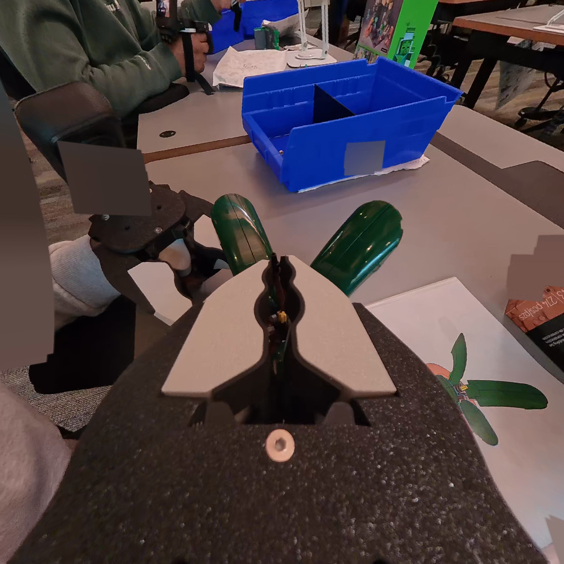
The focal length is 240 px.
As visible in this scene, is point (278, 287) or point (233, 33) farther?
point (233, 33)

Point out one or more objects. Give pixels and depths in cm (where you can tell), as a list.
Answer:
- stem [276, 274]
- green sleeve [91, 45]: 53.8 cm
- open instruction booklet [457, 335]: 24.2 cm
- blue bin [351, 122]: 32.0 cm

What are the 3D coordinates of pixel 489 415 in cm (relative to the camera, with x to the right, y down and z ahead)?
(17.6, 11.3, 20.0)

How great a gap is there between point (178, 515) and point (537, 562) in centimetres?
6.0

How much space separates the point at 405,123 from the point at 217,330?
0.431 meters

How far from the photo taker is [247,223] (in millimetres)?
160

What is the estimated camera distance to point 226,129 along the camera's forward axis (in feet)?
1.726

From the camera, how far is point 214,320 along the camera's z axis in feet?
0.281

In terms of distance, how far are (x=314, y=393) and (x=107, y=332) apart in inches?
13.30

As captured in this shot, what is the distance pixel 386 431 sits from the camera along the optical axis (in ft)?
0.181

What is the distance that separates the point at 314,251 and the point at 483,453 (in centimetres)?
24.8

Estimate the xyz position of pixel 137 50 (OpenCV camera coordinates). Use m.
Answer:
(-0.365, -0.582, 0.596)

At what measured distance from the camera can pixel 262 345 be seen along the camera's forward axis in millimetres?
76

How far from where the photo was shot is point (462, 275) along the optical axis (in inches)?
11.25

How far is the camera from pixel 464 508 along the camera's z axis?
0.136 ft

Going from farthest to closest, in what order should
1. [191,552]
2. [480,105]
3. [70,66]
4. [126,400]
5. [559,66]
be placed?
[480,105]
[559,66]
[70,66]
[126,400]
[191,552]

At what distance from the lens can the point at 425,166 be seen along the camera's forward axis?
42.9 cm

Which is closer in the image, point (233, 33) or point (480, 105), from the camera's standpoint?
point (233, 33)
